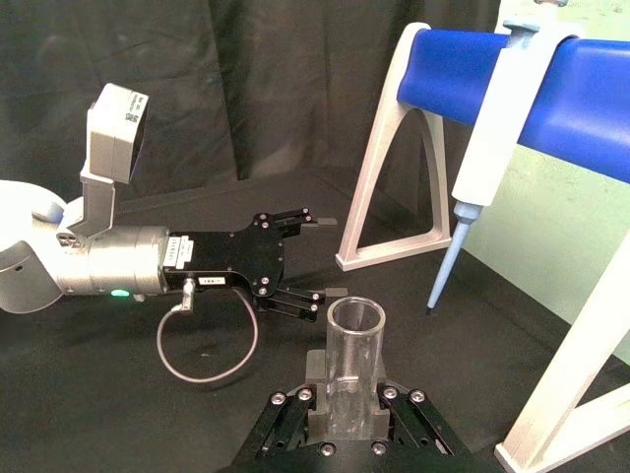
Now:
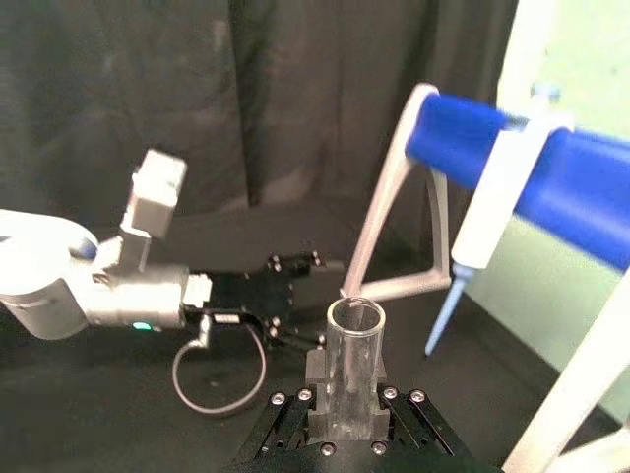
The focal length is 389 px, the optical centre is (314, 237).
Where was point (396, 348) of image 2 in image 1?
[396, 310]
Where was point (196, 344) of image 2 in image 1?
[179, 308]
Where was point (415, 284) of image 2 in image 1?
[414, 245]
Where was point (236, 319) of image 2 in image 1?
[222, 281]
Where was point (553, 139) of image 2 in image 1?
[563, 50]
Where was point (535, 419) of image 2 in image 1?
[550, 364]
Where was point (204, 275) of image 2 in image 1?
[186, 236]
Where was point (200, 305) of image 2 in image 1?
[181, 267]
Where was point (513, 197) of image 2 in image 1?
[517, 126]
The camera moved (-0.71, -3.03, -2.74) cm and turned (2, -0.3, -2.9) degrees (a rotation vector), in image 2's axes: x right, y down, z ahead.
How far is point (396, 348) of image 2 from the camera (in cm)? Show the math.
Match in image 1: (396, 310)
Lens distortion: small
Without the rotation = (396, 310) rotated by (-2, 0.3, 2.9) degrees = (395, 328)
Shift in y = 328 - 348 = -20 px
Pixels from centre = 328 - 237 = 91 px
Depth = (focal length * move down - pixels from centre * move ahead) / shift = (389 * (-3.03) - 91 * (-2.74)) / (-20) = (-1178.67 - (-249.34)) / (-20) = -929.33 / (-20) = 46.5 cm
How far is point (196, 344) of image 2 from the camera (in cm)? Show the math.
Match in image 1: (179, 308)
Lens distortion: small
Without the rotation = (179, 308) rotated by (-2, 0.3, 2.9) degrees = (177, 315)
Shift in y = 315 - 344 = -29 px
Pixels from centre = 315 - 237 = 78 px
Depth = (focal length * move down - pixels from centre * move ahead) / shift = (389 * (-3.03) - 78 * (-2.74)) / (-29) = (-1178.67 - (-213.72)) / (-29) = -964.95 / (-29) = 33.3 cm
